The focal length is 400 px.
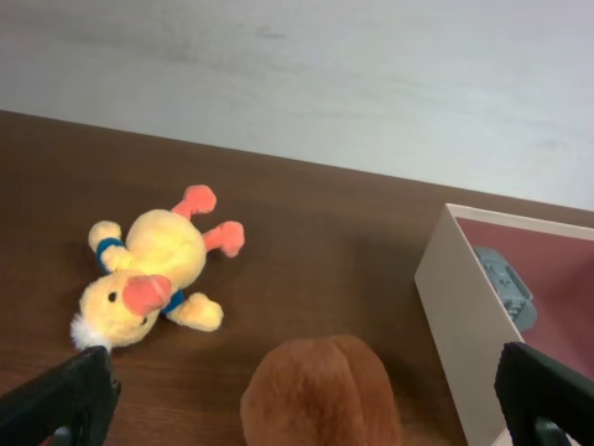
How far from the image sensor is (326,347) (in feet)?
0.686

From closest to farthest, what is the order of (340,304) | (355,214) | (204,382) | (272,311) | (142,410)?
(142,410)
(204,382)
(272,311)
(340,304)
(355,214)

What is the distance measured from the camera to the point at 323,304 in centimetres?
36.2

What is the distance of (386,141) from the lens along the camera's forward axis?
612 millimetres

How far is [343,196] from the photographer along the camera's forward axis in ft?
1.803

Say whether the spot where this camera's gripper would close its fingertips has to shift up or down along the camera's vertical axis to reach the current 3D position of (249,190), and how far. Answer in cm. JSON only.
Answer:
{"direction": "up", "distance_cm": 7.6}

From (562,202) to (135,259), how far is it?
2.231 feet

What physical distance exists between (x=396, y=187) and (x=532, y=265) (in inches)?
9.70

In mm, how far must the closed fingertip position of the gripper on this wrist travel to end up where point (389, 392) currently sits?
124

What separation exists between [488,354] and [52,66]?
2.065 feet

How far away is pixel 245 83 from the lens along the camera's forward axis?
0.570 m

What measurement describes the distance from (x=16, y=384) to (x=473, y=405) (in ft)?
0.973

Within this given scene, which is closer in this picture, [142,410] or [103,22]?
[142,410]

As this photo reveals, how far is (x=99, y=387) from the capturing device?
0.090 meters

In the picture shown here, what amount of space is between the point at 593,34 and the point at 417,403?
1.827 ft

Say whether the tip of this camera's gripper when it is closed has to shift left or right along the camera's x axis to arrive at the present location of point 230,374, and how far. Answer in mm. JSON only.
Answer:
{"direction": "left", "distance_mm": 49}

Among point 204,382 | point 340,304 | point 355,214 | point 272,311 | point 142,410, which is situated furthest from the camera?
point 355,214

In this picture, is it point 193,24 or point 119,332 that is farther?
point 193,24

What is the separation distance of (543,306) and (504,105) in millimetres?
316

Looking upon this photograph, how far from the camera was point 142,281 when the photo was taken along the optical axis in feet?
0.877

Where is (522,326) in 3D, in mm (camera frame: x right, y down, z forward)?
(175, 80, 304)

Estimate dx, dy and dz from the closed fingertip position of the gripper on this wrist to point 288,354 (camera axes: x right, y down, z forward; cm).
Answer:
(-0.7, 3.5, 11.6)

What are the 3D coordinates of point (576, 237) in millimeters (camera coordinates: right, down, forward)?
(269, 14, 376)

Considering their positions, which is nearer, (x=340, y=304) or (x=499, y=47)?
(x=340, y=304)

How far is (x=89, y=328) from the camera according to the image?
0.858 feet

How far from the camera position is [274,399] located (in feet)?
0.657

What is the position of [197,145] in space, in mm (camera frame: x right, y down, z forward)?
(-148, -115, 604)
